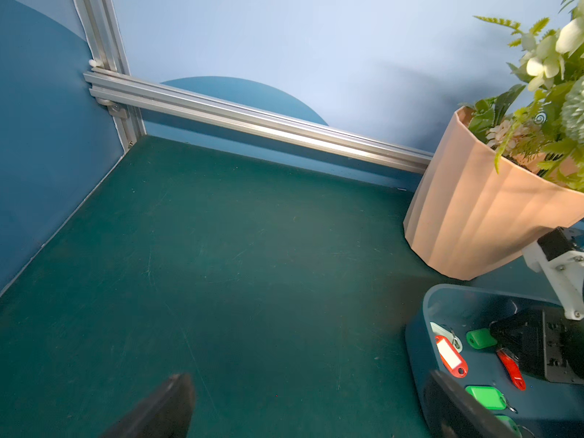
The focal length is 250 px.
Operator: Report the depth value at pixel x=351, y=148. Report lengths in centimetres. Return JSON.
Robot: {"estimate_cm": 42.1}
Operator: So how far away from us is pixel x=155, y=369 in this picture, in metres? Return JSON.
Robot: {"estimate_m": 0.225}
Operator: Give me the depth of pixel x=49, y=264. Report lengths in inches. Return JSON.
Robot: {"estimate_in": 10.8}
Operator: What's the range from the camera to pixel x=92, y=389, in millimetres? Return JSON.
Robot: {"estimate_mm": 211}
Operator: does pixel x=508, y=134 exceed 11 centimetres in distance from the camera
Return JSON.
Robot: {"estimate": true}
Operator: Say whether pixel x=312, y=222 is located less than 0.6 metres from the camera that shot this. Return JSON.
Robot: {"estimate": true}
